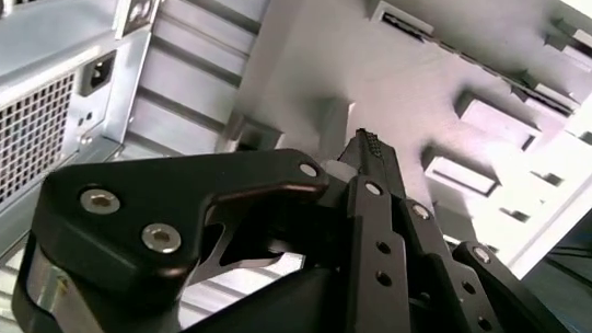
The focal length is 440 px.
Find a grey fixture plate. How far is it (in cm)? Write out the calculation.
Location: (320, 57)
Edge pixels: (272, 0), (562, 120)
Span in the image = √((562 - 272)² + (120 - 0)²) = 314 px
True span ≈ 20.0 cm
Depth = focal length × true span / span in the image = 440 × 20.0 / 314 = 28.0 cm
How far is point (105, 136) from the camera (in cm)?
32.0
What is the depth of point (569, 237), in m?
1.253
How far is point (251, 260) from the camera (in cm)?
11.2
